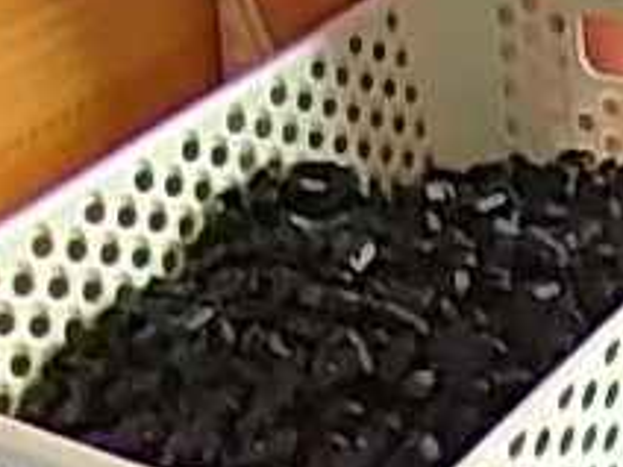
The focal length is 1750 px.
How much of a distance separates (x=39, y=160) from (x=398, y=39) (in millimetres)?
138

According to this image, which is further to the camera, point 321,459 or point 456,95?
point 456,95

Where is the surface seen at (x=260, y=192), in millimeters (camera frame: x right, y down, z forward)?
(-17, -14, 609)

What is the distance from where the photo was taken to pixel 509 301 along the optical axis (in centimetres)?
50.8

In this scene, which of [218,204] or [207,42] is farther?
[207,42]

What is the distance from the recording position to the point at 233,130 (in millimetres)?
608

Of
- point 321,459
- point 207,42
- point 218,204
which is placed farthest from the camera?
point 207,42

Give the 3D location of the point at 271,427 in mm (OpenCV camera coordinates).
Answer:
(-11, 53, 481)

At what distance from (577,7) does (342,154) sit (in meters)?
0.101

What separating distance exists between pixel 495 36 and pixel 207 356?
20.7cm

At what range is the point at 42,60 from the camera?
2.007 feet

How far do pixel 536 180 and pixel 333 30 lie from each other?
0.295 feet

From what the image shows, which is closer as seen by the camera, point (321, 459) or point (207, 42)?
point (321, 459)

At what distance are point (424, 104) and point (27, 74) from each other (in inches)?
5.93

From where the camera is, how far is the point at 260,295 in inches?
21.23

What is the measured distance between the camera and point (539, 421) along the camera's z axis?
436 mm

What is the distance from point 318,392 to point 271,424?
0.015 metres

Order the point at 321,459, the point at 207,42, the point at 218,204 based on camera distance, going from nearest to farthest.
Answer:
the point at 321,459, the point at 218,204, the point at 207,42

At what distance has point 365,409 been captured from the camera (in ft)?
1.555

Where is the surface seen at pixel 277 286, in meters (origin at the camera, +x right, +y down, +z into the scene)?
(-0.010, 0.016, 0.542)

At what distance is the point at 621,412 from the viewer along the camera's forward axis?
46.8cm

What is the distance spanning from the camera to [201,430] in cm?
49.4

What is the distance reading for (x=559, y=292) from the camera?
0.510m
